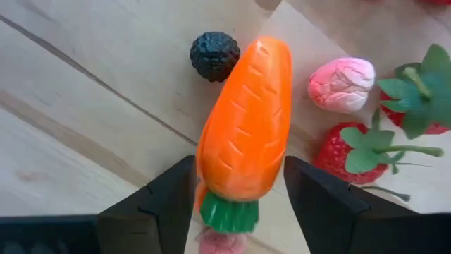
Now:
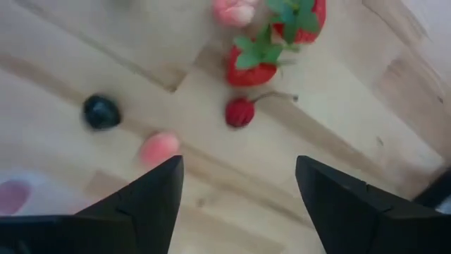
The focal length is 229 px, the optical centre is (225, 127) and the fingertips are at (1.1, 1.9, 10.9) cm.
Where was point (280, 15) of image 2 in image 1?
[399, 100]
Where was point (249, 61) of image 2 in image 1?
[361, 164]
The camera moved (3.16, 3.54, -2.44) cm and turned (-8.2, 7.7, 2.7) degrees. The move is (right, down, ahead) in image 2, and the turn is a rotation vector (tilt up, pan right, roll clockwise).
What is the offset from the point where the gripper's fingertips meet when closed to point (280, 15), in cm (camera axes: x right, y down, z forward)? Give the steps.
In image 1: (399, 100)
Lens distortion: small
With the camera's turn undone = (399, 100) rotated by (8.2, -7.7, -2.7) degrees = (357, 63)
Parallax in x = 357 - 280 = 77 px
Pixels from centre = 357 - 225 = 132 px
Depth = (focal length * move right - pixels from centre * move ahead) / parallax = (229 * 3.16 - 132 * (-2.44)) / 77 = (723.64 - (-322.08)) / 77 = 1045.72 / 77 = 13.6 cm
Right of the camera = (x - centre x) * depth / focal length = (280 - 225) * 13.6 / 229 = 3.3 cm
Down from the camera = (y - centre y) * depth / focal length = (15 - 127) * 13.6 / 229 = -6.7 cm
Offset = (right, down, depth) - fingertips = (3.3, -6.7, 13.6) - (1.1, 1.9, 10.9) = (2.2, -8.6, 2.7) cm
Between the fingers? no
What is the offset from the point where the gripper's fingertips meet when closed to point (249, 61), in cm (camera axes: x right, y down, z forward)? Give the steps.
In image 1: (361, 164)
Lens distortion: small
With the camera's turn undone = (361, 164) rotated by (8.2, -7.7, -2.7) degrees = (322, 124)
Parallax in x = 322 - 249 = 73 px
Pixels from centre = 322 - 225 = 97 px
Depth = (focal length * move right - pixels from centre * move ahead) / parallax = (229 * 3.16 - 97 * (-2.44)) / 73 = (723.64 - (-236.68)) / 73 = 960.32 / 73 = 13.2 cm
Right of the camera = (x - centre x) * depth / focal length = (249 - 225) * 13.2 / 229 = 1.4 cm
Down from the camera = (y - centre y) * depth / focal length = (61 - 127) * 13.2 / 229 = -3.8 cm
Offset = (right, down, depth) - fingertips = (1.4, -3.8, 13.2) - (1.1, 1.9, 10.9) = (0.3, -5.7, 2.3) cm
Between the fingers? no
